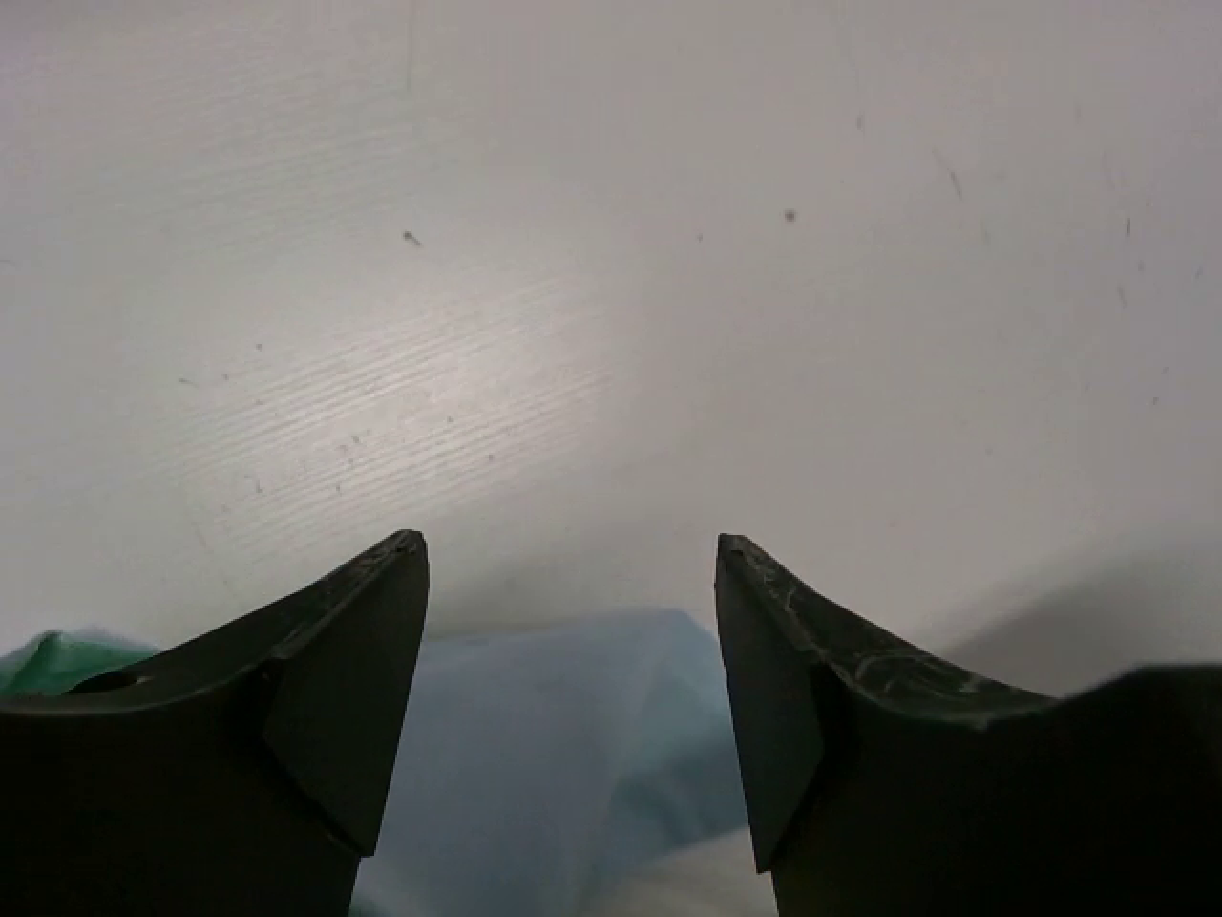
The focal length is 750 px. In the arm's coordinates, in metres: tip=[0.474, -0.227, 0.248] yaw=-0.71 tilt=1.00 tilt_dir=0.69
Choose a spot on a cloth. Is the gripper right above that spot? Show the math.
Cloth: pixel (566, 753)
Going straight down, the gripper lands at: (482, 536)
Offset right in the image ~ 0.041 m
Offset up in the image ~ -0.106 m
Image right, in the arm's axes = (cos(yaw), sin(yaw)) = (cos(-0.71), sin(-0.71)) = (0.758, -0.652)
Image up, in the arm's axes = (-sin(yaw), cos(yaw)) = (0.652, 0.758)
Move = offset right * image right + offset up * image up = 0.041 * (0.758, -0.652) + (-0.106) * (0.652, 0.758) = (-0.038, -0.107) m
Goal = tip + move = (0.474, -0.227) + (-0.038, -0.107) = (0.436, -0.334) m
Length of the move = sqrt((-0.038)**2 + (-0.107)**2) = 0.114 m
Lined up (within 0.02 m)? 0.114 >= 0.02, so no
